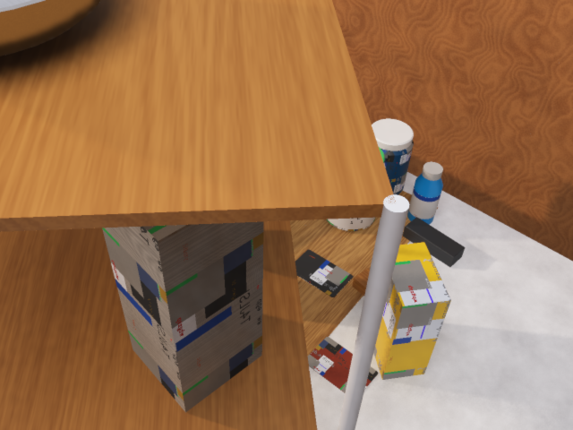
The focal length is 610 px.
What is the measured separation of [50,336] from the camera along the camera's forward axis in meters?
0.491

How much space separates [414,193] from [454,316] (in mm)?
209

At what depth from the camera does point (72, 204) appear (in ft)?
0.658

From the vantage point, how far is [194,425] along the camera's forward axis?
0.441m

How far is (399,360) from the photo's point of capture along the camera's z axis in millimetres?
768

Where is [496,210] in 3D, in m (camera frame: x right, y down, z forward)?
(0.440, -0.009, 1.280)

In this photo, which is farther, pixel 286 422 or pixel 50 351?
pixel 50 351

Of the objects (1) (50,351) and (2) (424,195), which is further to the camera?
(2) (424,195)

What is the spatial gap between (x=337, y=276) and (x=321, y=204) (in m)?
0.722

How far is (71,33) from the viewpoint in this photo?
0.282m

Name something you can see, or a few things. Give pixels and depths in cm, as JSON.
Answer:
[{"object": "box", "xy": [411, 314], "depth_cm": 70.0}, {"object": "block", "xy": [434, 241], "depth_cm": 94.4}, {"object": "card", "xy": [334, 364], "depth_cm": 80.9}]

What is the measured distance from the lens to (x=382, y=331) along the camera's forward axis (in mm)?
772

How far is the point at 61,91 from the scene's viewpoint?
0.812ft

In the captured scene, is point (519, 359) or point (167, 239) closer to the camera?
point (167, 239)

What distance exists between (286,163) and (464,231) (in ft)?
2.725

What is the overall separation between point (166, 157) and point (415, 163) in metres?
1.197

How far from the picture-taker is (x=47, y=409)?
1.462 feet

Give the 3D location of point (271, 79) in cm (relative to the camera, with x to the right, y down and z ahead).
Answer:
(-0.6, -5.8, 25.9)
